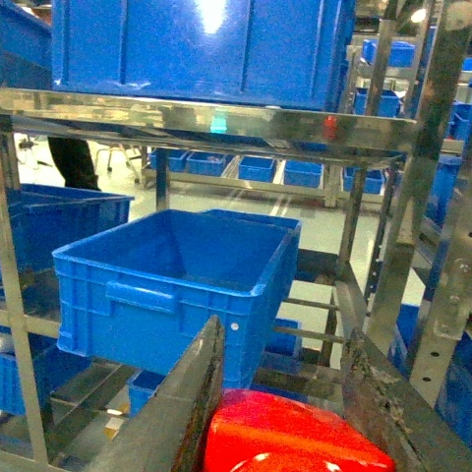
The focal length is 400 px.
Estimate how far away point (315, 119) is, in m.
0.50
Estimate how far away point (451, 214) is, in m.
0.55
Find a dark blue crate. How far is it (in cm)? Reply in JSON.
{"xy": [209, 51], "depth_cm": 55.7}
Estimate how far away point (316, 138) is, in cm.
50.6
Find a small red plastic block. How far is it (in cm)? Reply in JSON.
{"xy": [260, 432], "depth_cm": 6.9}
